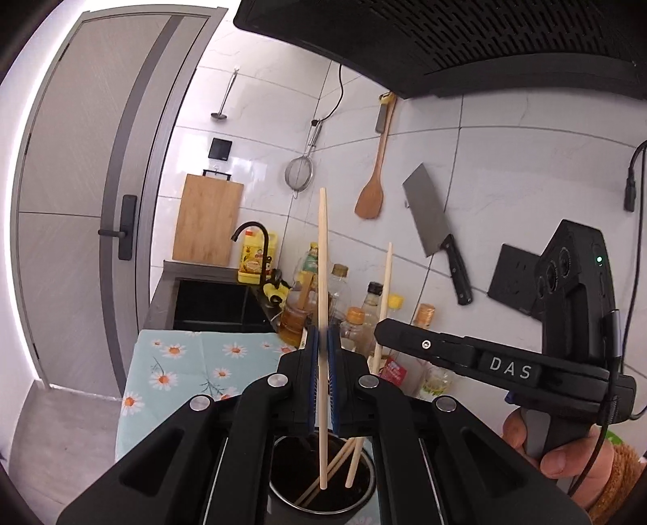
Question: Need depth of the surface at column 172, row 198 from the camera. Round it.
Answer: 86 centimetres

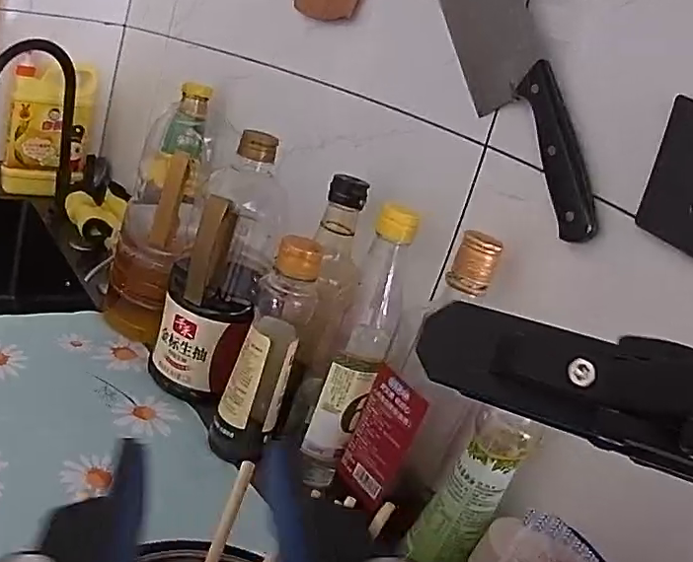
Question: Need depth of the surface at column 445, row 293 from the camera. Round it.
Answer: 43 centimetres

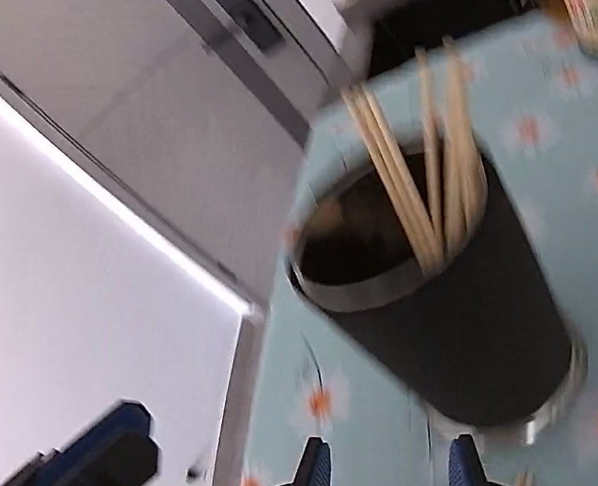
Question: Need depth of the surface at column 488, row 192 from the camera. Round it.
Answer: 20 centimetres

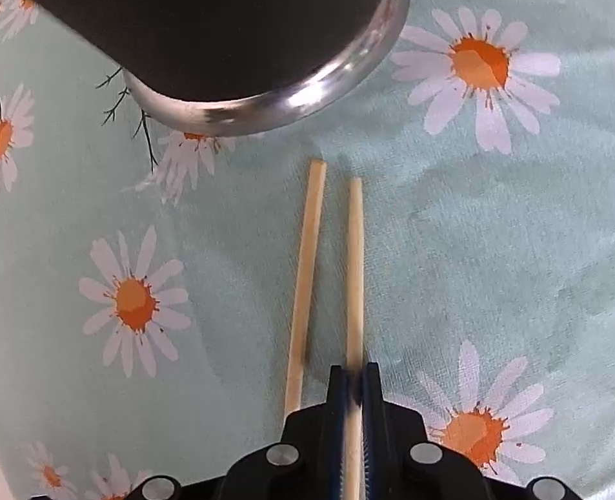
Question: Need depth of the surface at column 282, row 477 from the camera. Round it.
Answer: 7 centimetres

